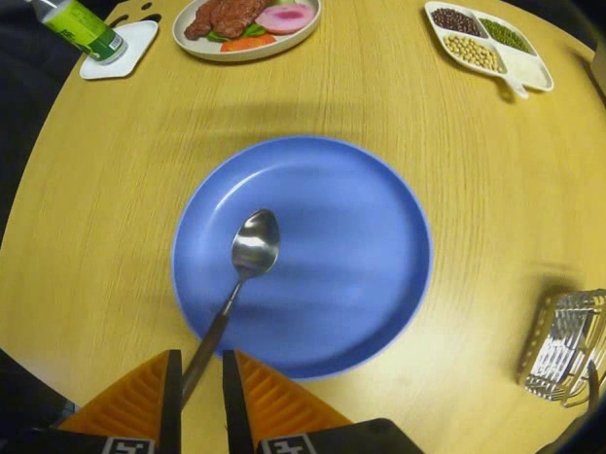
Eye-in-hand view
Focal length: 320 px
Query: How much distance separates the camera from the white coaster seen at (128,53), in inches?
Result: It's about 14.9 inches away.
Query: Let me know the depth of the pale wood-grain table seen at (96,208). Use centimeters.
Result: Estimated at 30.9 centimeters.
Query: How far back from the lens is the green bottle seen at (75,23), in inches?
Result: About 10.8 inches from the camera.
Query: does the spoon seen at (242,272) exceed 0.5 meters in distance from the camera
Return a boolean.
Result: false
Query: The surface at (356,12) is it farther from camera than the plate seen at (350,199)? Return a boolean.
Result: true
